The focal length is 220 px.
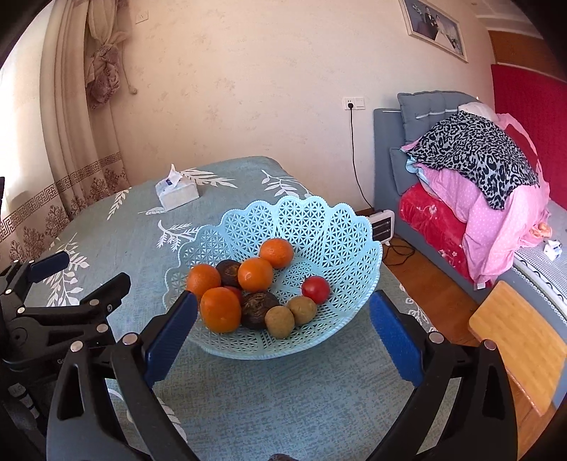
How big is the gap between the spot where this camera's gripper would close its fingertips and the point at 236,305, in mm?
68

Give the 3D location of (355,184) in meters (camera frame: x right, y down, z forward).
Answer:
(0.558, -0.364, 1.540)

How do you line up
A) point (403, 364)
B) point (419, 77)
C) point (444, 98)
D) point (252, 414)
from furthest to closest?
point (419, 77)
point (444, 98)
point (252, 414)
point (403, 364)

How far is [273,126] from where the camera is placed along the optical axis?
120.1cm

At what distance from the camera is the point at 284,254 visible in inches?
9.36

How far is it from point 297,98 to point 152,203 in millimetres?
1069

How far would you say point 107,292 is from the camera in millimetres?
110

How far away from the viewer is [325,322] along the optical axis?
16.9 centimetres

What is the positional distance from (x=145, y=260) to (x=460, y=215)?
1299 millimetres

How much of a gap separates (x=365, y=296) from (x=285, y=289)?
0.341 feet

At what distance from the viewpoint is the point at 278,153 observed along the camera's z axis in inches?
50.76

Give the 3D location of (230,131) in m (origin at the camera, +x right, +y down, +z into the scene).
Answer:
(-0.297, -0.589, 1.152)

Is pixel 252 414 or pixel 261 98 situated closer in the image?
pixel 252 414

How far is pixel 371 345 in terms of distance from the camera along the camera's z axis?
14.9 cm

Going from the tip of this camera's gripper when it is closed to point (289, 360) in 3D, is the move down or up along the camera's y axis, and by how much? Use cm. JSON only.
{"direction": "down", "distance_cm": 6.5}

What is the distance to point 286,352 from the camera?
11.6 cm

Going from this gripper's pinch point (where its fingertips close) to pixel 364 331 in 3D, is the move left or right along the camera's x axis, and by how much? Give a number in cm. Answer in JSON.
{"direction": "right", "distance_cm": 7.1}

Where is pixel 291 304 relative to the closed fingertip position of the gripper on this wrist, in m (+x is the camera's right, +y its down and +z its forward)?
(0.008, 0.026, 0.054)

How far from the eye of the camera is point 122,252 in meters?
0.337

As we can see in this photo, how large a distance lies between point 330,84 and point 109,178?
1487 mm

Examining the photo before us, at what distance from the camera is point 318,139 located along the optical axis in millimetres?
1313

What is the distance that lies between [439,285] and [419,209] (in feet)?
1.556

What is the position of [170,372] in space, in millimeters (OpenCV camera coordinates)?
(-102, 129, 151)

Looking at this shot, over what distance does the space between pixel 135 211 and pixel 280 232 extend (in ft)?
1.445

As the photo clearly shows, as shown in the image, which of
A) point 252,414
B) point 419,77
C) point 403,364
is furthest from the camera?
point 419,77

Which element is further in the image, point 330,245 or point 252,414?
point 330,245

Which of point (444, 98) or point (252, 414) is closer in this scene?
point (252, 414)
